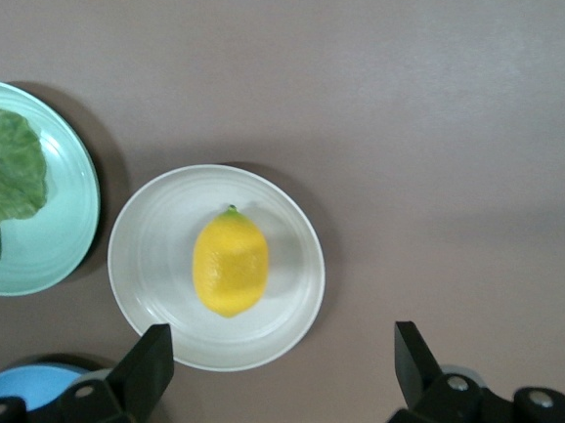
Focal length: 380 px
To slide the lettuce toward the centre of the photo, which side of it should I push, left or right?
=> left
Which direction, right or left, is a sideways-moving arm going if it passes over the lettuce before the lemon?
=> right
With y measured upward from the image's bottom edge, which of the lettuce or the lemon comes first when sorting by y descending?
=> the lettuce
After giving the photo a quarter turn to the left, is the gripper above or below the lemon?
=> above
